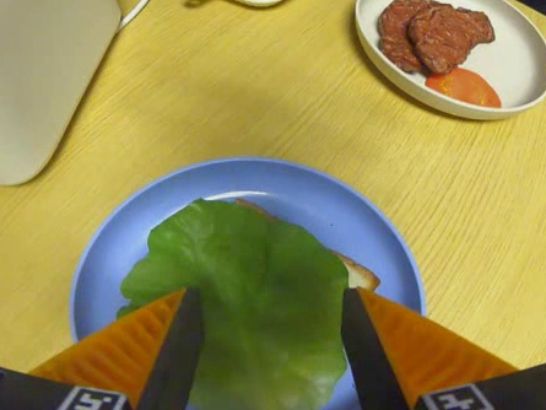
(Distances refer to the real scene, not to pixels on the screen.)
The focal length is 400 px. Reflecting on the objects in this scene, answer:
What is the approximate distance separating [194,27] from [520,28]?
33.6 centimetres

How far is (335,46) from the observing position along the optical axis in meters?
0.331

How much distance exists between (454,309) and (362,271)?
3.14 inches

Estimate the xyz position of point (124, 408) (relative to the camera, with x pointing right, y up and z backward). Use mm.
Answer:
(-32, -52, -73)

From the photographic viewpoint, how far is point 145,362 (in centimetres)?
10.1

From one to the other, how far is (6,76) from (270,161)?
0.583ft

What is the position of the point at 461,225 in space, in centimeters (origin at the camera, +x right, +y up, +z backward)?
(13.3, -2.1, -26.5)

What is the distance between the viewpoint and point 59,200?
0.267 m

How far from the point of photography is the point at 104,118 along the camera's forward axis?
29.6 centimetres

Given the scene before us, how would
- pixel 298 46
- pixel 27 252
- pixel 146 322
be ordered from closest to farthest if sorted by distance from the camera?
pixel 146 322
pixel 27 252
pixel 298 46

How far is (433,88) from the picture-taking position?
29.7 centimetres

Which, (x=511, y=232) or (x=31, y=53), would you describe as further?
(x=511, y=232)

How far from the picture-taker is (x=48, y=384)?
7.5cm

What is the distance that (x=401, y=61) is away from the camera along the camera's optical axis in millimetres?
301

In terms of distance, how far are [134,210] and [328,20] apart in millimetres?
272

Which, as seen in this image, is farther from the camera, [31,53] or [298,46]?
[298,46]

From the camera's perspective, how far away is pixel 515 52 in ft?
1.057
